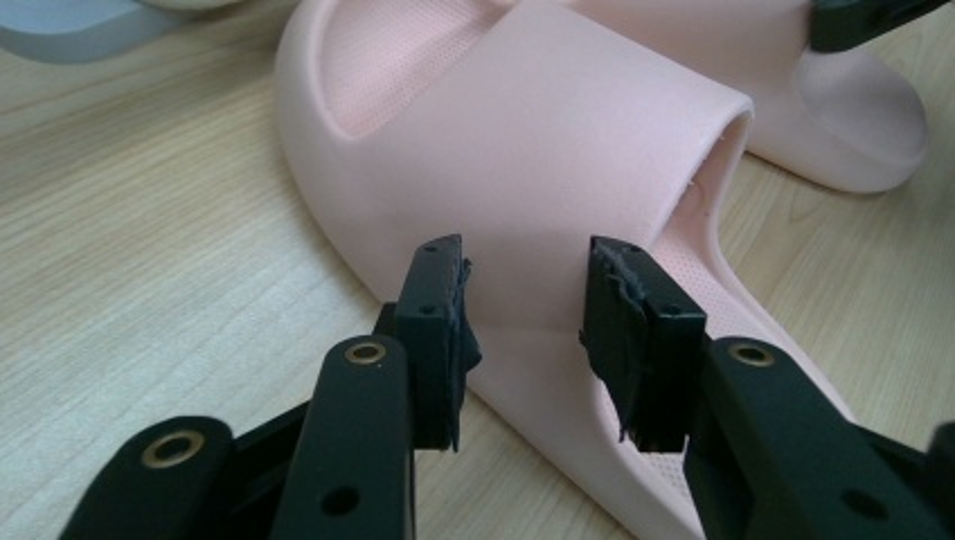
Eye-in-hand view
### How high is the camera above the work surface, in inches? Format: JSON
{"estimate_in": 6.1}

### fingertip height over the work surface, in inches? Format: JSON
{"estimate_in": 2.3}

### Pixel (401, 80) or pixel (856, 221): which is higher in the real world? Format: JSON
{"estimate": "pixel (401, 80)"}

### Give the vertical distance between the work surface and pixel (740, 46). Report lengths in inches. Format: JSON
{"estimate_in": 1.5}

